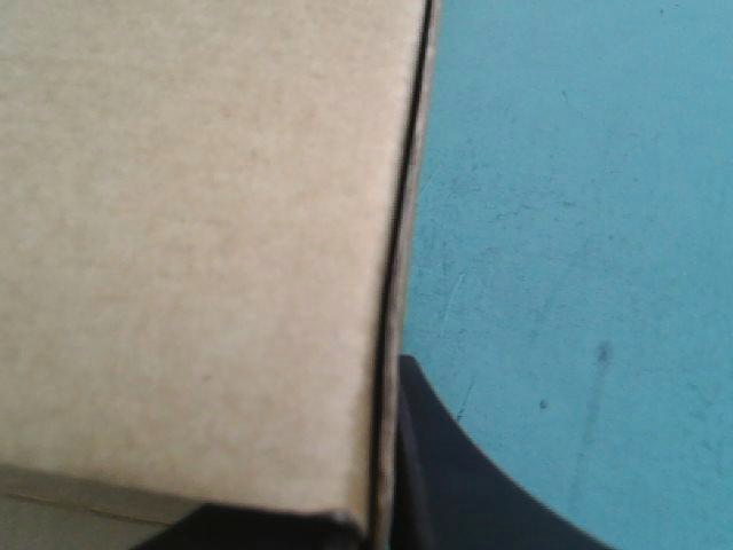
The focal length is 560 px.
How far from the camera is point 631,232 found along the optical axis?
285mm

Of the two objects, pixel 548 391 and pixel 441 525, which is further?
pixel 548 391

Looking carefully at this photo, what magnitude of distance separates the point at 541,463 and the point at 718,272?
0.13 m

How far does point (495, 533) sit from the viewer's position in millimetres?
62

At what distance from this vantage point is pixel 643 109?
0.31m

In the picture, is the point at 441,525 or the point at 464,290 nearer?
the point at 441,525

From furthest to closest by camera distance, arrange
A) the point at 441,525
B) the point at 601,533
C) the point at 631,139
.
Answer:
the point at 631,139
the point at 601,533
the point at 441,525

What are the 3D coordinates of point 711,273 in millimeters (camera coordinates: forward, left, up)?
(276, -167, -12)

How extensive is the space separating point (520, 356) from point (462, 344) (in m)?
0.03

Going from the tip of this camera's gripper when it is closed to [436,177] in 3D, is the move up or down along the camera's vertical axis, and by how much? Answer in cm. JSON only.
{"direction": "up", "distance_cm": 7.0}

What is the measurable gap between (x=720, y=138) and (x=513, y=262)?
138 millimetres

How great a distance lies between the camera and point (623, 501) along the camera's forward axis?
0.24 metres

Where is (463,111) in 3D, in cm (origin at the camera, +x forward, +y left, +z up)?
(31.5, -5.4, 7.6)

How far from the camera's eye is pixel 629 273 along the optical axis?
276 millimetres

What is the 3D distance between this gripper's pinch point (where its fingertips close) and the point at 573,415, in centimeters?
16.1

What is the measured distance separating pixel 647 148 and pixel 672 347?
0.354 ft

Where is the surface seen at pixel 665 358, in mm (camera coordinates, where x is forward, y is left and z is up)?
(260, -137, -50)

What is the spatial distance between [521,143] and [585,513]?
18.0 centimetres

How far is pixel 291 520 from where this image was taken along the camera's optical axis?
0.222ft

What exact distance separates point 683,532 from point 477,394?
0.10 meters

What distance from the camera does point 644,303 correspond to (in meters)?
0.27

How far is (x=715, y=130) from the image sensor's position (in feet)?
1.01

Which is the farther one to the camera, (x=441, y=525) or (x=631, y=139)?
(x=631, y=139)

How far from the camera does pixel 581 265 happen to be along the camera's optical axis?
10.95 inches

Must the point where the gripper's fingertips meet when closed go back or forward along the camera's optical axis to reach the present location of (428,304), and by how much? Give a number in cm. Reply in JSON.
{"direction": "forward", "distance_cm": 14.9}

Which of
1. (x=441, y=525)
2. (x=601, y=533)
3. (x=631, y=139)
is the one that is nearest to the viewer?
(x=441, y=525)

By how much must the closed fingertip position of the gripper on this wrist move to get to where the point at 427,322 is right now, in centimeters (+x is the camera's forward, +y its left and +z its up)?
(14.6, -2.8, -0.3)
